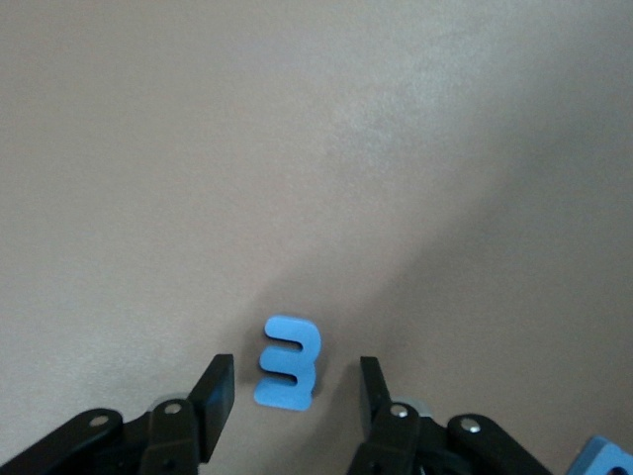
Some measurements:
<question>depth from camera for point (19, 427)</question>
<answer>164 mm</answer>
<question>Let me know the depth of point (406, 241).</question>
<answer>168 mm</answer>
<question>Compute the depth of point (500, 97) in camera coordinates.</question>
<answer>171 mm</answer>
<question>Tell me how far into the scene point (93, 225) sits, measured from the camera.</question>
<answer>168 mm</answer>
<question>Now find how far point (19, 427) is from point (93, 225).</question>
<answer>92 mm</answer>
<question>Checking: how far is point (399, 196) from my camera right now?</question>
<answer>169 mm</answer>
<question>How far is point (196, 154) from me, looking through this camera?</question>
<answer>169 mm</answer>
